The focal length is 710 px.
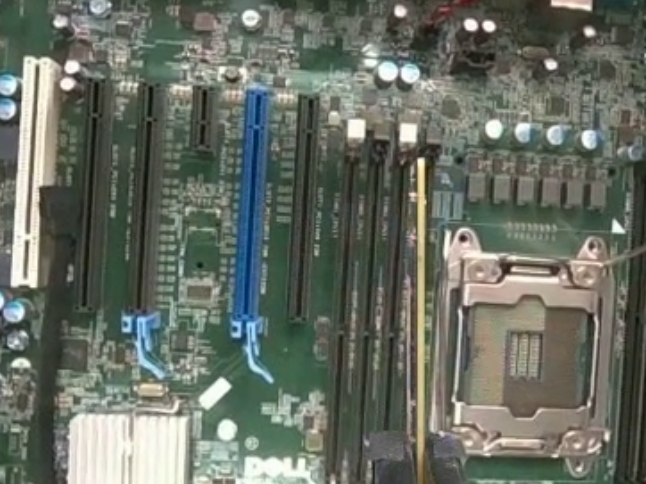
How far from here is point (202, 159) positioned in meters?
0.29

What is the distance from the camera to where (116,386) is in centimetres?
28.9

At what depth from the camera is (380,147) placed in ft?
0.92

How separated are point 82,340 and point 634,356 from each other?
0.23 metres

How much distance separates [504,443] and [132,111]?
0.20 m

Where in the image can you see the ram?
(423, 336)

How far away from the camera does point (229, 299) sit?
0.29 metres

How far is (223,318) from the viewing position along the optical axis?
29.0 cm

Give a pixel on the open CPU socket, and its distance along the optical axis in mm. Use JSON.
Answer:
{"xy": [527, 347], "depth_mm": 291}

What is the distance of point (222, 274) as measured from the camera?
0.950 feet

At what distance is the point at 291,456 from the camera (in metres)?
0.29

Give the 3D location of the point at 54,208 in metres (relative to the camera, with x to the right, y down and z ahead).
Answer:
(-0.098, -0.012, 0.266)

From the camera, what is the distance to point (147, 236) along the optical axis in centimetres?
28.3

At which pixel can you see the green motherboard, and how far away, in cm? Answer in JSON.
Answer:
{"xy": [200, 249], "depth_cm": 28.9}

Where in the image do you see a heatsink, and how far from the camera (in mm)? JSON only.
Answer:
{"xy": [129, 465], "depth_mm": 284}

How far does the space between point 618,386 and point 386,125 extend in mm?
151

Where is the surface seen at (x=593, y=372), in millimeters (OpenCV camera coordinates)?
(115, 56, 291)

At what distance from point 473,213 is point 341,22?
9.6cm
